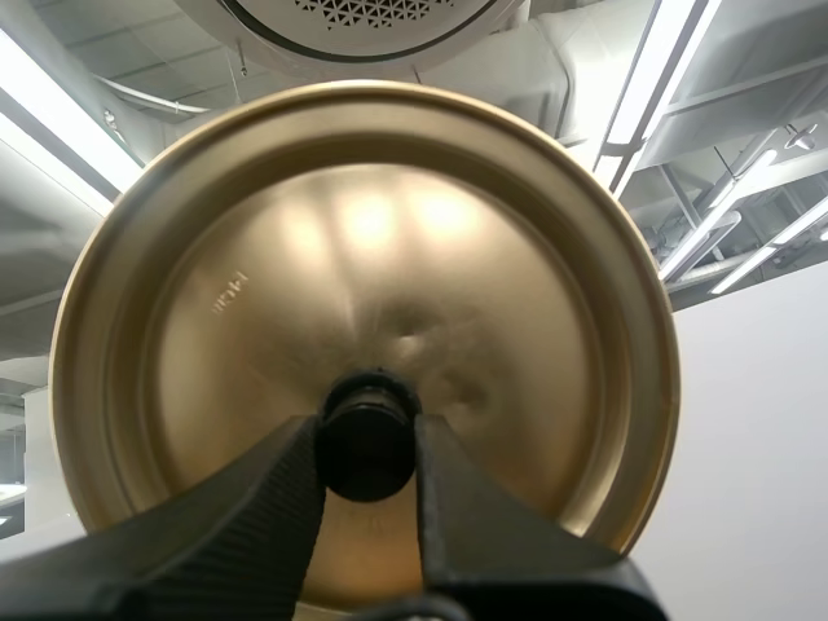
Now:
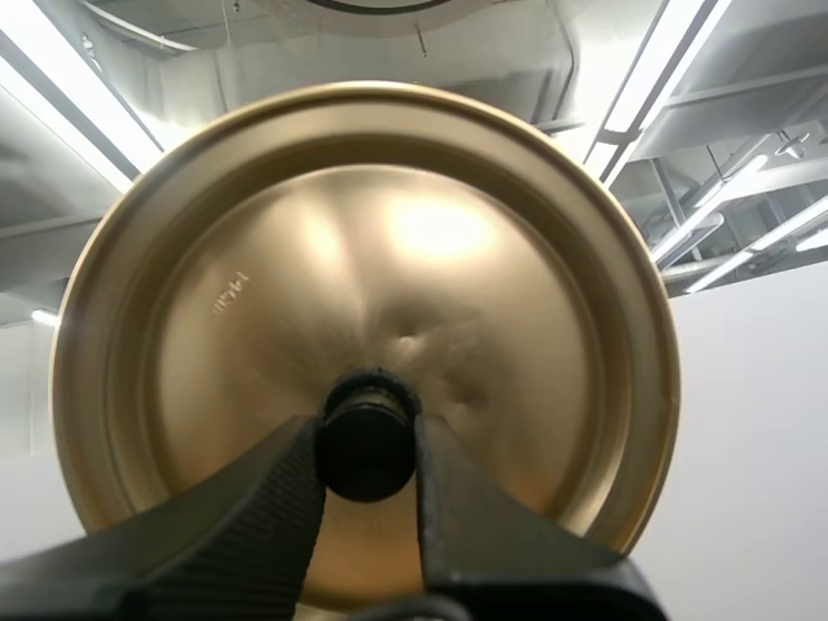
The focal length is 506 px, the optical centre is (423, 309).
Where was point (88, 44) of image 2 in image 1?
[110, 118]
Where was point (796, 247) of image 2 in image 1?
[820, 237]
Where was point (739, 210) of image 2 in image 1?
[756, 205]
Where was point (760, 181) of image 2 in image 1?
[773, 175]
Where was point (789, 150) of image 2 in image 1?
[799, 142]
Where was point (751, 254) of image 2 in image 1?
[773, 248]
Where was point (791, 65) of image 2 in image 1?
[788, 60]
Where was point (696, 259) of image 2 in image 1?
[718, 259]
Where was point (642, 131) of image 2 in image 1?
[645, 140]
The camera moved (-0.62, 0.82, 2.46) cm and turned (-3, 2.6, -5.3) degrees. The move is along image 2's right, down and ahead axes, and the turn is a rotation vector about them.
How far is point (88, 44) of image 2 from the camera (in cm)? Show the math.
Match in image 1: (110, 118)
Lens distortion: small
With the camera's turn undone = (110, 118) rotated by (3, -2.6, 5.3) degrees = (91, 50)
Parallax in y = 50 - 44 = 6 px, too small to triangulate
Estimated depth ≈ 183.6 cm
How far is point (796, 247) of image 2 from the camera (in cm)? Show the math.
Match in image 1: (820, 237)
Lens distortion: small
With the camera's turn undone = (820, 237) rotated by (3, -2.6, 5.3) degrees = (793, 248)
Parallax in x = 793 - 796 = -3 px, too small to triangulate
Estimated depth ≈ 506.7 cm
